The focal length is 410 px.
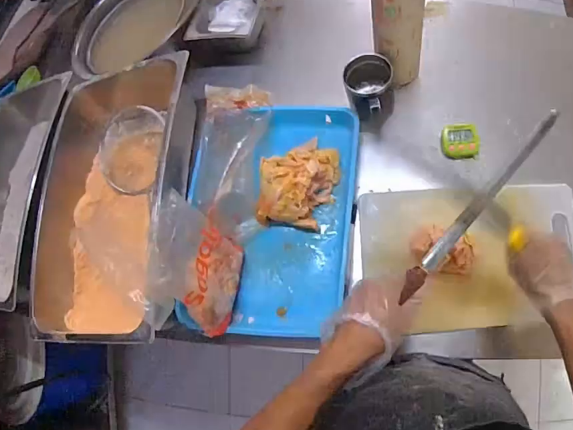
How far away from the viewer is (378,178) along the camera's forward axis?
733mm

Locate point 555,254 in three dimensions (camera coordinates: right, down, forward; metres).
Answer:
(0.322, 0.043, 0.419)

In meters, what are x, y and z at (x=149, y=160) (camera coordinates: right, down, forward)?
(-0.291, -0.115, 0.820)

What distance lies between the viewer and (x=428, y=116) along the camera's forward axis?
74.3cm

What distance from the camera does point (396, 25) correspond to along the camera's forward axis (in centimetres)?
61.4

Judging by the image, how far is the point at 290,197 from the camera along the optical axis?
68.9 centimetres

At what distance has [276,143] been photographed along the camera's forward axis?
0.752 m

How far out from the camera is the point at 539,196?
626 mm

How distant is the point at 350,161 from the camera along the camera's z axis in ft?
2.323

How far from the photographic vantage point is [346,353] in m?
0.411

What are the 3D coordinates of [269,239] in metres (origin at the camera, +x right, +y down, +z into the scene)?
(-0.031, 0.042, 0.728)

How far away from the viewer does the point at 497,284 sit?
1.880ft
